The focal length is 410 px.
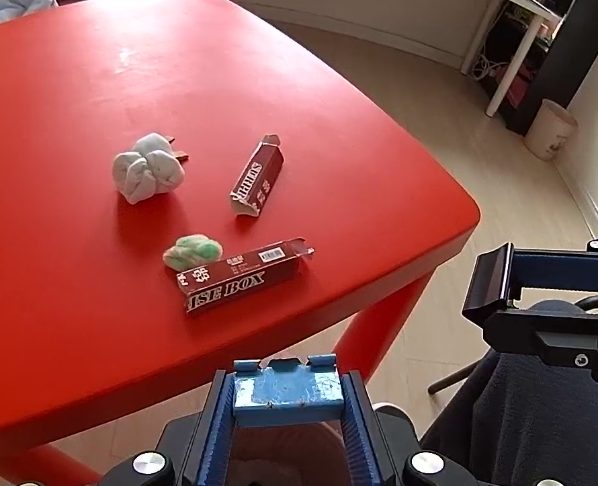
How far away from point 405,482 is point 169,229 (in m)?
0.257

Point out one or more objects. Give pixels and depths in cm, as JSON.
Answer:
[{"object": "small green-white wad", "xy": [193, 251], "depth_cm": 26.2}, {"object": "long dark red box", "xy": [244, 277], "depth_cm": 26.1}, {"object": "white crumpled wad", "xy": [147, 167], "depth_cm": 28.5}, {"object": "small blue block", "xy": [288, 392], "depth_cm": 11.2}, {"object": "short dark red box", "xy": [257, 177], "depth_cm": 32.5}, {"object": "red table", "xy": [68, 152], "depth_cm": 33.0}]

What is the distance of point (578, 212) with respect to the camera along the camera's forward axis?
141.5 centimetres

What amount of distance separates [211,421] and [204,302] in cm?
16.3

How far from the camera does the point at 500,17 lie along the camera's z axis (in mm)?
1758

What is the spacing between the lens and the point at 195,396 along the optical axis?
0.676 meters

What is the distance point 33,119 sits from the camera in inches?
13.97

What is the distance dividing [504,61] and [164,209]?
2.061m

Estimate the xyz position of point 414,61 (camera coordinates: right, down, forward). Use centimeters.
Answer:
(60.6, -96.2, 197.0)

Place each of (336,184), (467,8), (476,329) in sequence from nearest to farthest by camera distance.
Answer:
(336,184), (476,329), (467,8)

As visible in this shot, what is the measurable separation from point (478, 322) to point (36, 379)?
23.4 centimetres

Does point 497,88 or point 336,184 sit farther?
point 497,88

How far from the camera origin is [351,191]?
36.2 centimetres

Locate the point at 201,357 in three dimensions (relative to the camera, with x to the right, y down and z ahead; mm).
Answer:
(-58, 68, 236)

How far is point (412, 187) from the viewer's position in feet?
1.266

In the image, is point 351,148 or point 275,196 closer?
point 275,196

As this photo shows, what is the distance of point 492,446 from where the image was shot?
290 mm

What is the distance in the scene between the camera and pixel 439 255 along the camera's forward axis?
14.06 inches
